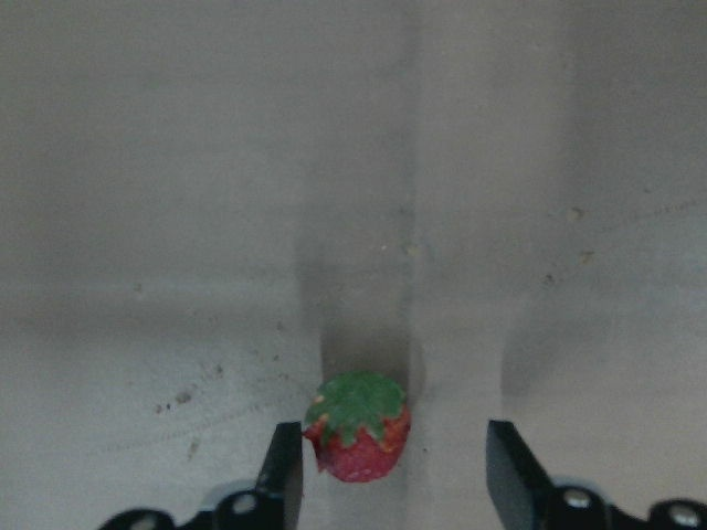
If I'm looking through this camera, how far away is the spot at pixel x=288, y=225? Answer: 15.8 cm
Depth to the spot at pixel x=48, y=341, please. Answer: 16.6 cm
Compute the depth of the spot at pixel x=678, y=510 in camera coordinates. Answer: 10.2 cm
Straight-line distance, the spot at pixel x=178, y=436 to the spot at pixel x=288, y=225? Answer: 8.1 cm
